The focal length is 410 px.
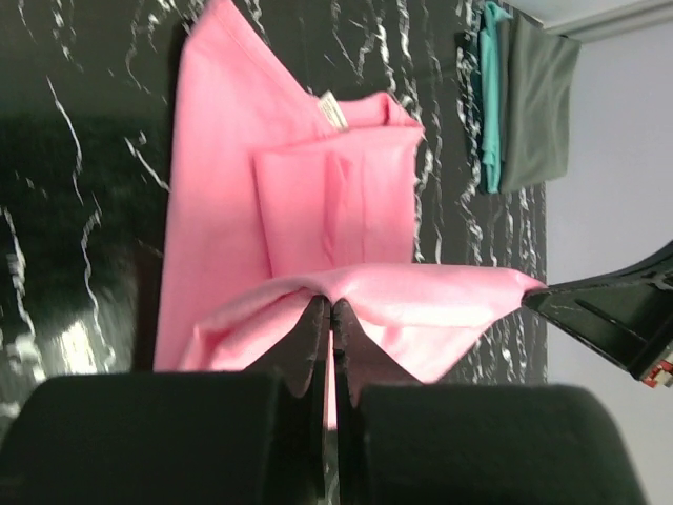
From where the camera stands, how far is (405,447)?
31 mm

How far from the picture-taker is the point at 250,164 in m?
0.252

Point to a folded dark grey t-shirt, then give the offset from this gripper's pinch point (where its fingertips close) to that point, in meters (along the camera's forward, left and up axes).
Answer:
(536, 104), offset (0.381, -0.261, 0.217)

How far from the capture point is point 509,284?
279 mm

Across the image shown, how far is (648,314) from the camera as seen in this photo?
0.895 feet

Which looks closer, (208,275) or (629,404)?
(208,275)

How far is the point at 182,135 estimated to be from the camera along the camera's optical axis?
0.219 meters

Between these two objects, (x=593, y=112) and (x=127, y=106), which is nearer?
(x=127, y=106)

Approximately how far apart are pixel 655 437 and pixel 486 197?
1.846ft

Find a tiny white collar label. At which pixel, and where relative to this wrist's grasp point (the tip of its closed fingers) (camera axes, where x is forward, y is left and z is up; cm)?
(332,107), offset (15.1, 0.2, 12.8)

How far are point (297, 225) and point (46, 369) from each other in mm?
156

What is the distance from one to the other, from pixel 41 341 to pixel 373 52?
11.99 inches

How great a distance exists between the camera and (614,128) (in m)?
0.627

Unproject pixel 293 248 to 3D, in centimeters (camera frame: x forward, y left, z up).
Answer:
(27.1, 2.9, 0.5)

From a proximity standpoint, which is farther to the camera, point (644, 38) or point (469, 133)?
point (644, 38)

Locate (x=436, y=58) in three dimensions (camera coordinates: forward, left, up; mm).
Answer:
(406, -99, 197)

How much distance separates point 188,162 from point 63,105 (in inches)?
2.39

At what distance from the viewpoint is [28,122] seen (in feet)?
0.571

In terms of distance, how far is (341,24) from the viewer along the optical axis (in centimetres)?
30.7
